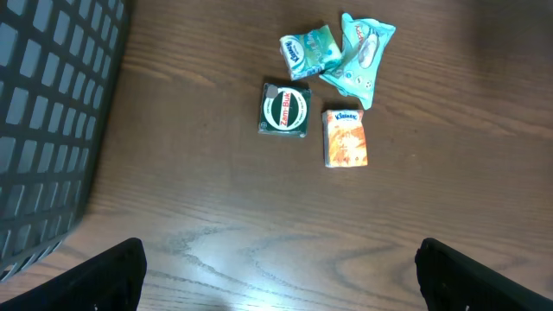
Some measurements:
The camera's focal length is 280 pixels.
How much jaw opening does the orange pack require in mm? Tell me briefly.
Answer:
I'd estimate 53 mm.
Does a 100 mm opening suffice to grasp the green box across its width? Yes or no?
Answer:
Yes.
